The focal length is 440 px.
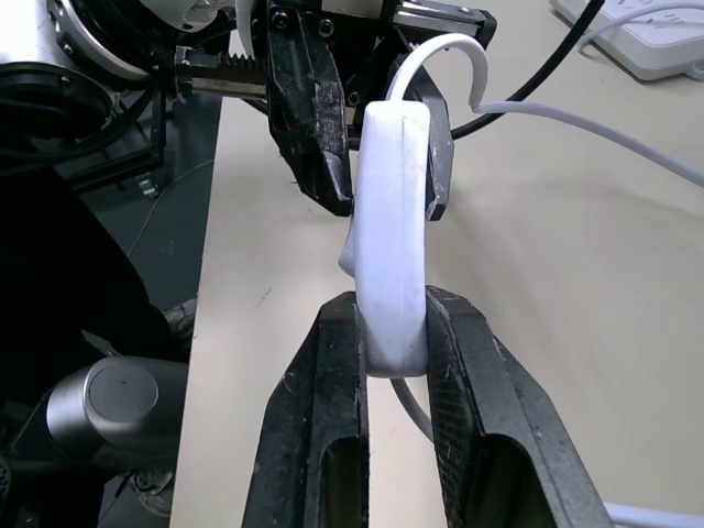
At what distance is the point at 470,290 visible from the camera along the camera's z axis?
22.8cm

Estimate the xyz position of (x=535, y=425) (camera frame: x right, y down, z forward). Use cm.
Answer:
(2.7, 2.3, 6.1)

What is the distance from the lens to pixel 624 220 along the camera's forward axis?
0.24m

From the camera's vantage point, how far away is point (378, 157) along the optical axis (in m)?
0.09

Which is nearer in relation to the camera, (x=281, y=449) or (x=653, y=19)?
(x=281, y=449)

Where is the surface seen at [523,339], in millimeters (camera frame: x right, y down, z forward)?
(84, 36, 206)

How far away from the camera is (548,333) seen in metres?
0.20

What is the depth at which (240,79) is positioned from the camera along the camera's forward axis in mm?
199

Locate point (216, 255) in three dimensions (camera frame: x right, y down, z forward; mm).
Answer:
(-85, -5, 284)

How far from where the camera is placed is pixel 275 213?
0.970ft

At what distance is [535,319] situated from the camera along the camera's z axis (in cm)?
21.1

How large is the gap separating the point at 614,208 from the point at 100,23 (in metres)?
0.28

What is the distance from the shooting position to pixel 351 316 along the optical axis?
7.6 centimetres

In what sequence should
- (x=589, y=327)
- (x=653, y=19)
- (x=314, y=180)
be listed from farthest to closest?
(x=653, y=19), (x=589, y=327), (x=314, y=180)

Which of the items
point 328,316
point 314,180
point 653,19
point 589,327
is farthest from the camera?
point 653,19

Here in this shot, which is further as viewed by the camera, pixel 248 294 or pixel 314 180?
pixel 248 294

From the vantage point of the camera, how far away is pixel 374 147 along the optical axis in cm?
9.4

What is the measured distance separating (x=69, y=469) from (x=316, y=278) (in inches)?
10.72

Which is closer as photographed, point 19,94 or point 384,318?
point 384,318

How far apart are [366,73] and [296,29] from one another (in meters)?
0.03

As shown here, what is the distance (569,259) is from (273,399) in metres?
0.21

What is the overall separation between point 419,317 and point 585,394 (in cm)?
14.0

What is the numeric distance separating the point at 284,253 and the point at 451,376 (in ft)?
0.69
